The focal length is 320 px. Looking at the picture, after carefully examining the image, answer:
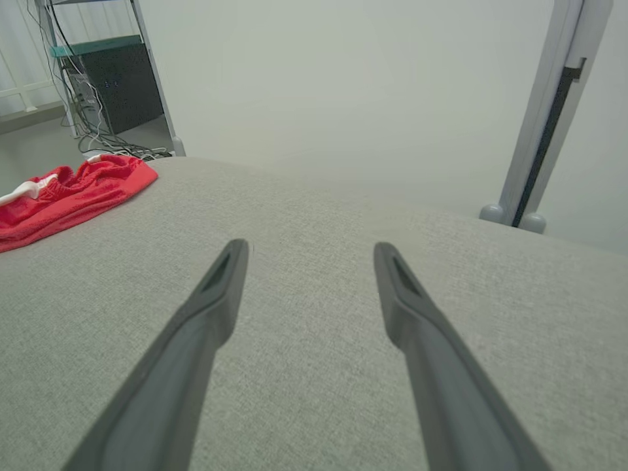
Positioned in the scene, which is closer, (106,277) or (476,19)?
(106,277)

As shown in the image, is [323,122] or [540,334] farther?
[323,122]

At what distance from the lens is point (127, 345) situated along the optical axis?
0.768 ft

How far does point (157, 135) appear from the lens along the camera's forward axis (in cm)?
225.5

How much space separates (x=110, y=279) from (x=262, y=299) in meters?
0.15

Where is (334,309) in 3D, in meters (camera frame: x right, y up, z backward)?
(0.016, -0.057, -0.249)

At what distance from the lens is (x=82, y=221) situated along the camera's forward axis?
392 mm

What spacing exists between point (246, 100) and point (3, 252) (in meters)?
0.63

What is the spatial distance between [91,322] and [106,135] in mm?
2310

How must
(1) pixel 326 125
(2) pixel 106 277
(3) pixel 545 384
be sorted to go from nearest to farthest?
(3) pixel 545 384, (2) pixel 106 277, (1) pixel 326 125

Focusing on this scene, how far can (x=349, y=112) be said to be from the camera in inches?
26.98

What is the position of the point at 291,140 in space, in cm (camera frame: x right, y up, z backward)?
(-5.8, 24.4, -81.5)

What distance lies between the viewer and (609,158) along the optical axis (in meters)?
0.48

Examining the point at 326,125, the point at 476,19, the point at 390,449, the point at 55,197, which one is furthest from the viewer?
the point at 326,125

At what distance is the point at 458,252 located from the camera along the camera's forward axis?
30.7 centimetres

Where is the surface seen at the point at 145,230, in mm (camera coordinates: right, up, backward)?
(-192, 6, -364)

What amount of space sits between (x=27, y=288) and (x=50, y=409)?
153 mm

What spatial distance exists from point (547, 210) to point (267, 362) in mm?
586

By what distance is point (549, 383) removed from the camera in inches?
7.57

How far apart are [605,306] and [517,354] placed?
10.3 centimetres

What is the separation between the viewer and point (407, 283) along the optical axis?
3.53 inches

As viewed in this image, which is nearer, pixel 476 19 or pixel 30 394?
pixel 30 394

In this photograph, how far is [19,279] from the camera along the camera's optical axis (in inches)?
12.21
